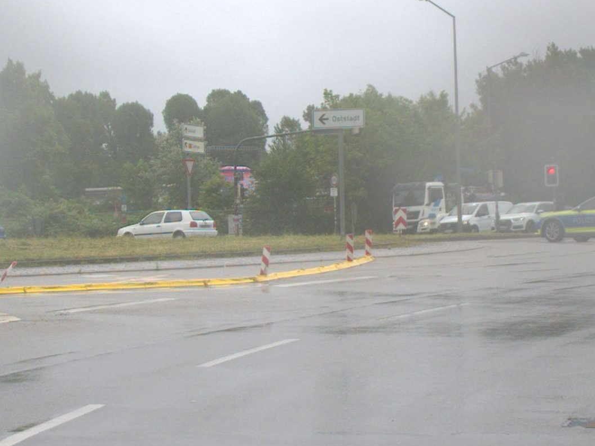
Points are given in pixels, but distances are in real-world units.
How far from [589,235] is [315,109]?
1551 centimetres

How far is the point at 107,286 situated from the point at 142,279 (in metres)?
2.56

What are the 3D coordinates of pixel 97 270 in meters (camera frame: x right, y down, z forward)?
(-3.48, 0.82, 33.50)

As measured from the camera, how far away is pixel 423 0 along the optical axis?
45.7 m

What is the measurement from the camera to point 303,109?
46.1 m

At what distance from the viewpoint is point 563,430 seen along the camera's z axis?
12704mm

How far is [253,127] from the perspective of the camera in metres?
46.0

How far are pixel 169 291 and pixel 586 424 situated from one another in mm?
15489

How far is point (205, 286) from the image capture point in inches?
1155

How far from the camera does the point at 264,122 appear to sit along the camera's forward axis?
45.9 meters

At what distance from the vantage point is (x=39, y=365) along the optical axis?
21.3 metres

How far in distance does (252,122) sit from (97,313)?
23.4 metres

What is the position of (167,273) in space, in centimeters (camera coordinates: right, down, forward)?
(-218, 85, 3251)

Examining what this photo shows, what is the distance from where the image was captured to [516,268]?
35.4 meters

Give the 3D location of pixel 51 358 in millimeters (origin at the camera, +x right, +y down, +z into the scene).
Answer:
(-2735, 1496, 21353)

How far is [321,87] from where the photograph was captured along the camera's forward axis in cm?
4605
